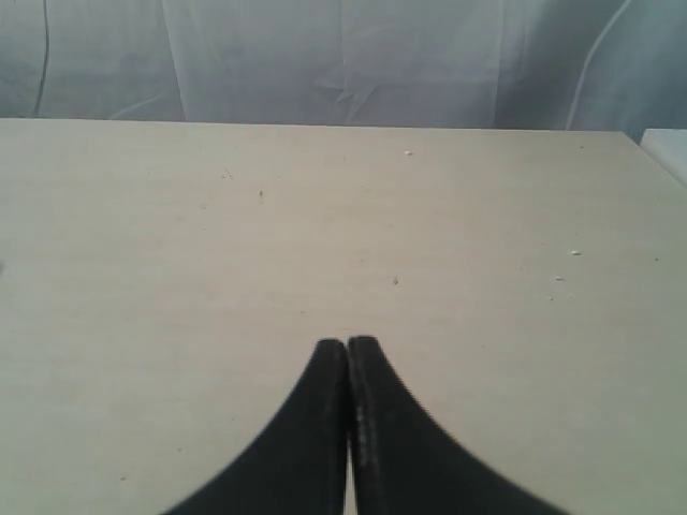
Q: Give me the depth of the spot at pixel [175, 172]. Tell me briefly.
A: About 570 mm from the camera.
Q: Give me the depth of the spot at pixel [101, 91]. Tell me briefly.
A: About 827 mm from the camera.
Q: Give me the depth of the spot at pixel [298, 144]. Tell me briefly.
A: About 632 mm from the camera.
Q: Give me the depth of the spot at pixel [251, 49]. Tell me briefly.
A: About 767 mm from the camera.
Q: Give me the depth of the spot at pixel [128, 432]. Tell me briefly.
A: About 304 mm from the camera.
